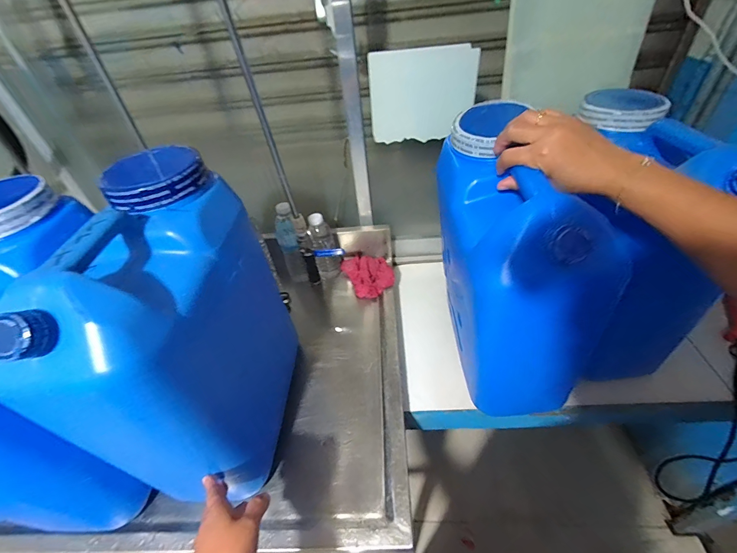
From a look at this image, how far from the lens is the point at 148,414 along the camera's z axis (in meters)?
0.334

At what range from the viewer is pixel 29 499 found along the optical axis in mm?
412

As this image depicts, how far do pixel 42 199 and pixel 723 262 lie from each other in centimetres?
74.0

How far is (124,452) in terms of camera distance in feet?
1.277

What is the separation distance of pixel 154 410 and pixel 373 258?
0.582 metres

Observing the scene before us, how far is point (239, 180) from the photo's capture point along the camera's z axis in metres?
1.073

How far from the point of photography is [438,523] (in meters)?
1.164

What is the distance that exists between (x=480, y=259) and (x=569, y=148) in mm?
145

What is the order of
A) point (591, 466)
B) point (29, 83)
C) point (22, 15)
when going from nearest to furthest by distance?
point (29, 83), point (22, 15), point (591, 466)

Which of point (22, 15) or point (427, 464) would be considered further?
point (427, 464)

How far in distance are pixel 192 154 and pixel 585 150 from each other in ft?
1.499

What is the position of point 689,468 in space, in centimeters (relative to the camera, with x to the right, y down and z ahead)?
(86.8, 51.8, 93.0)

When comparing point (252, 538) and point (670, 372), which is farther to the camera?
point (670, 372)

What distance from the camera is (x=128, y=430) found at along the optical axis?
1.141ft

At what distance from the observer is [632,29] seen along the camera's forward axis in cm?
57.1

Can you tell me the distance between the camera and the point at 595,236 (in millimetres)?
333

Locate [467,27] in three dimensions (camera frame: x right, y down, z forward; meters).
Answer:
(0.203, -0.513, 0.709)

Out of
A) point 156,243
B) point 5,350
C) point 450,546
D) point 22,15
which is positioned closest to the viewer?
point 5,350

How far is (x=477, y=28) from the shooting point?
692 millimetres

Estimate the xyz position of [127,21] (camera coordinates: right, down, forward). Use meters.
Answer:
(-0.523, -0.553, 0.747)

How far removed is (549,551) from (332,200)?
1298 millimetres

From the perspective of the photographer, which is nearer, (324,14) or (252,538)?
(252,538)

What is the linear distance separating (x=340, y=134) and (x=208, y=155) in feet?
1.367
